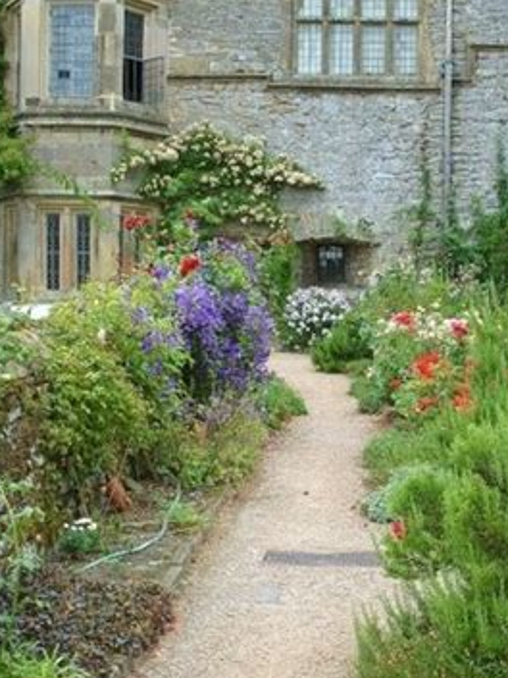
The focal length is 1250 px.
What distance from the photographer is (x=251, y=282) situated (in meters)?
11.4

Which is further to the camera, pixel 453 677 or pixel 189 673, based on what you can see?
pixel 189 673

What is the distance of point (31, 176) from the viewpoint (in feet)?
60.9

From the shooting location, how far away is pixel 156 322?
27.1 ft

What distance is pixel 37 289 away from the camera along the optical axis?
727 inches

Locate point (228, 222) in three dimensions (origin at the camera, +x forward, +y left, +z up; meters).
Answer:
(19.47, 0.41, 1.82)

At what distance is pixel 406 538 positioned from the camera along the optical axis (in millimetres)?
4882

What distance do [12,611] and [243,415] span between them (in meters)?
5.82

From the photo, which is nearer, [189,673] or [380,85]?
[189,673]

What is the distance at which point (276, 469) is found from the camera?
9460 mm

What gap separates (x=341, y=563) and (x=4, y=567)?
2.51m

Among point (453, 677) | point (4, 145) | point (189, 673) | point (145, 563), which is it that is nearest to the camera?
point (453, 677)

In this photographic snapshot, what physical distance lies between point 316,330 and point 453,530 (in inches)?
544

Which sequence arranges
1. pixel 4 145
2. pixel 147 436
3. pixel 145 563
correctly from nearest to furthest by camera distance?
1. pixel 145 563
2. pixel 147 436
3. pixel 4 145

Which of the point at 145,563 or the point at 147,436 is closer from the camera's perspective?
the point at 145,563

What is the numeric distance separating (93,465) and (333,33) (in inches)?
556

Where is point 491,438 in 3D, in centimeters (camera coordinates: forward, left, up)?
(480, -92, -38)

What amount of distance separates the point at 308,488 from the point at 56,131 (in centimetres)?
1123

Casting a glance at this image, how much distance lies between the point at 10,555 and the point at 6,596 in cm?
39

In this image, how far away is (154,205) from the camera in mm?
19158

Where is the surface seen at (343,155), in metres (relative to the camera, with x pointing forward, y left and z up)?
(19.61, -1.41, 2.90)

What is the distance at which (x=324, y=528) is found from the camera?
7.66 meters

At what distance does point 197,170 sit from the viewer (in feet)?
63.0
